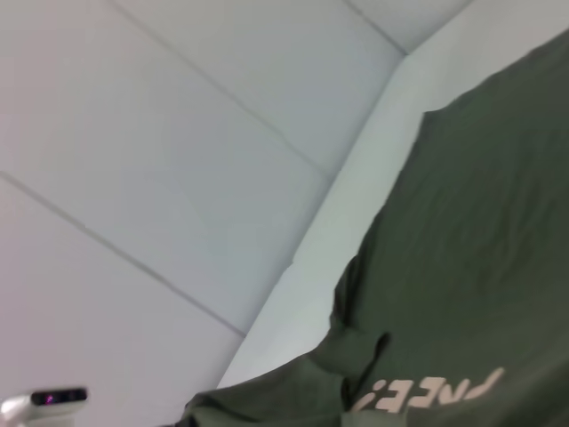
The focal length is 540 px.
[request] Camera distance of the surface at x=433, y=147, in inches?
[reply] 30.7 in.
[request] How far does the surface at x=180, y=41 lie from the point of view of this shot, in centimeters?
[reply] 107.1 cm.
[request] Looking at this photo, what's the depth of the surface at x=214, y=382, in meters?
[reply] 0.947 m.
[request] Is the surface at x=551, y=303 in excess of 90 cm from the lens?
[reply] No.
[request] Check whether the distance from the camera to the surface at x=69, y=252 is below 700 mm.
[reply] No.
